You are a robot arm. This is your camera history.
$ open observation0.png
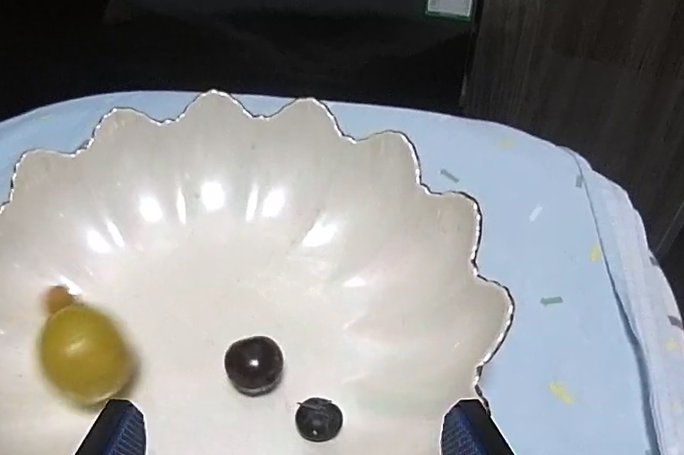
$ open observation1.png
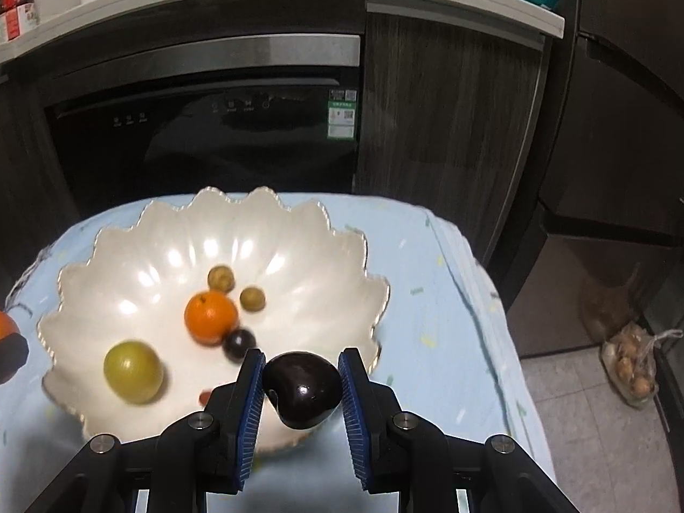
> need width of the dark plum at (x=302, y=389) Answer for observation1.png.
Roughly 25 mm.
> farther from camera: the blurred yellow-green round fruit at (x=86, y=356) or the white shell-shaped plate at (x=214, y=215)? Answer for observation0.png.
The white shell-shaped plate.
